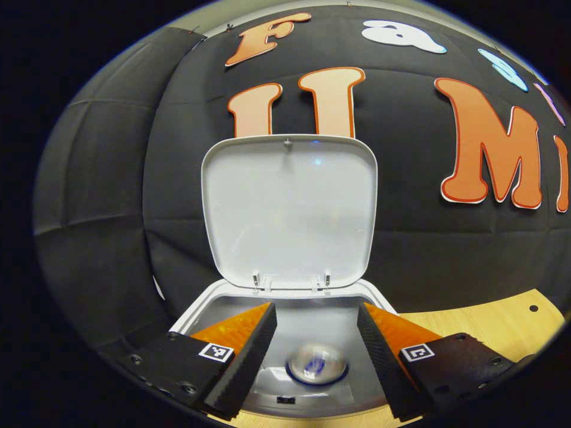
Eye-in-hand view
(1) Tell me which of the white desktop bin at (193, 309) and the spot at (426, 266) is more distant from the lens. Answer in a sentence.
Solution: Seen from the camera, of the white desktop bin at (193, 309) and the spot at (426, 266) the further one is the spot at (426, 266).
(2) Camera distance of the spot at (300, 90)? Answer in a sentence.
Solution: The camera is separated from the spot at (300, 90) by 13.6 inches.
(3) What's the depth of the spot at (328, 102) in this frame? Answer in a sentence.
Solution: The depth of the spot at (328, 102) is 12.5 inches.
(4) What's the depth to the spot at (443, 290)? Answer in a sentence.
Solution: The distance between the lens and the spot at (443, 290) is 13.3 inches.
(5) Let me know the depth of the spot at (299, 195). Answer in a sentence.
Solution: The spot at (299, 195) sits 8.5 inches from the camera.
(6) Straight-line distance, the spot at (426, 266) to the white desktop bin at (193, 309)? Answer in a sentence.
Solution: Between the spot at (426, 266) and the white desktop bin at (193, 309), the distance is 18.2 inches.
